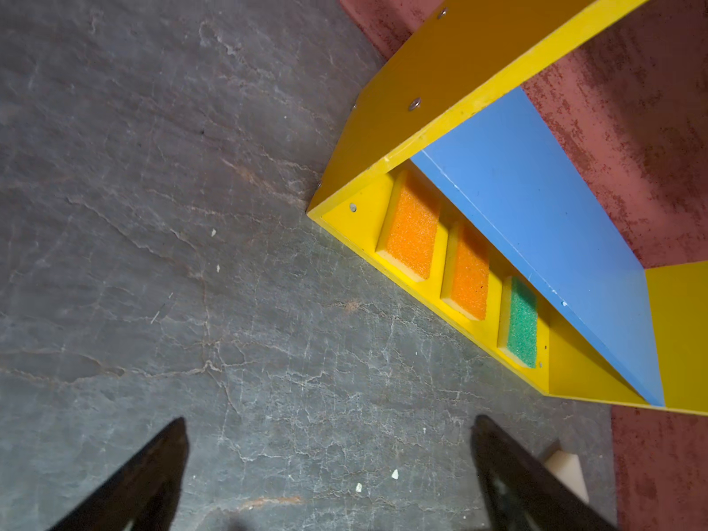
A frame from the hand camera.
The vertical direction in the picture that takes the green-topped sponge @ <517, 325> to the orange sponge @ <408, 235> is up.
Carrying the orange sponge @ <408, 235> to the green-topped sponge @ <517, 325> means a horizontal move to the right in the frame.
